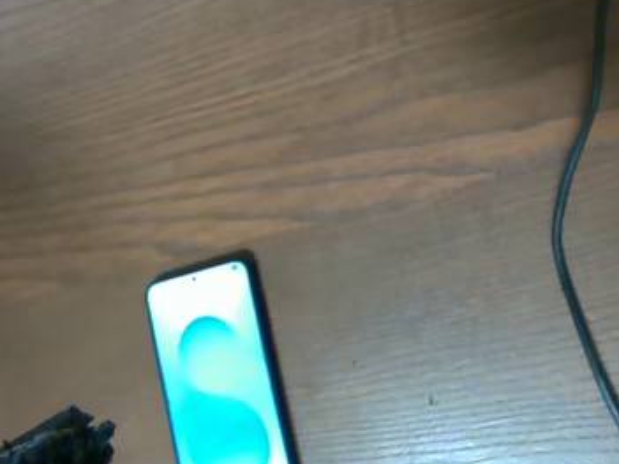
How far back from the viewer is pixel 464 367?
0.291 m

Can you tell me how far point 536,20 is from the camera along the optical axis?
0.289 m

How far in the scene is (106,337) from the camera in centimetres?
37.9

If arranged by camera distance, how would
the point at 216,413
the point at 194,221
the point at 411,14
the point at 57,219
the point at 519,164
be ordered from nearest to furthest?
the point at 519,164 < the point at 411,14 < the point at 216,413 < the point at 194,221 < the point at 57,219

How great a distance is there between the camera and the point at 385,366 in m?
0.308

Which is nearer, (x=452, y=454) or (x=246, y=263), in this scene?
(x=452, y=454)

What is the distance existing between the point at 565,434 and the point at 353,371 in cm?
11.3

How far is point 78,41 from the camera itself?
0.404m

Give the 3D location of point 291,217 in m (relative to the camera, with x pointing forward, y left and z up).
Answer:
(0.335, 0.009, 0.008)

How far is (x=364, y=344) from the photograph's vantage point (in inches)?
12.32

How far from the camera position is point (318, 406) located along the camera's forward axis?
1.054 ft

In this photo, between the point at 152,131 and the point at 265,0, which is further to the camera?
the point at 152,131

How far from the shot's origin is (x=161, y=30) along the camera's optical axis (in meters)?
0.379

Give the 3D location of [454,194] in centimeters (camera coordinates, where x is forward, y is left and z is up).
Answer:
(30.0, -7.7, 2.0)

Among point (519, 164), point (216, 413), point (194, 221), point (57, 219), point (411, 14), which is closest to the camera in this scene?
point (519, 164)

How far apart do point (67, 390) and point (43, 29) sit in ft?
0.817

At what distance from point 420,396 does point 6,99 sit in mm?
352

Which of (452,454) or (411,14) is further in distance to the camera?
(411,14)

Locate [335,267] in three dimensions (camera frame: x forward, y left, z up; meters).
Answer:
(0.323, -0.016, -0.020)

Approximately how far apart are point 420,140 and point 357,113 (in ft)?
0.133

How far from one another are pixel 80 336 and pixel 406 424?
0.221 meters

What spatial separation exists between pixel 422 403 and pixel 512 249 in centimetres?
9.4

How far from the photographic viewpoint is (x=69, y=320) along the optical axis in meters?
0.391
